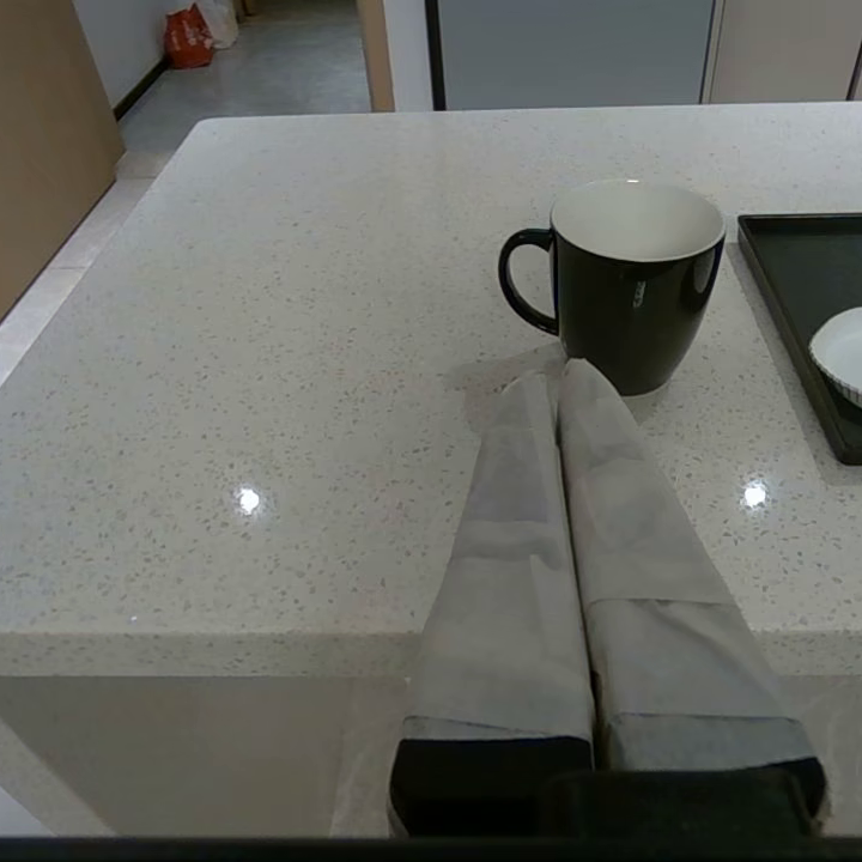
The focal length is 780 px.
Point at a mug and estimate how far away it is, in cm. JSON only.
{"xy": [632, 281], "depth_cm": 38.3}
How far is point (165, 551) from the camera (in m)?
0.38
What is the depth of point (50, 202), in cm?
240.4
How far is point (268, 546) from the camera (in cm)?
37.7
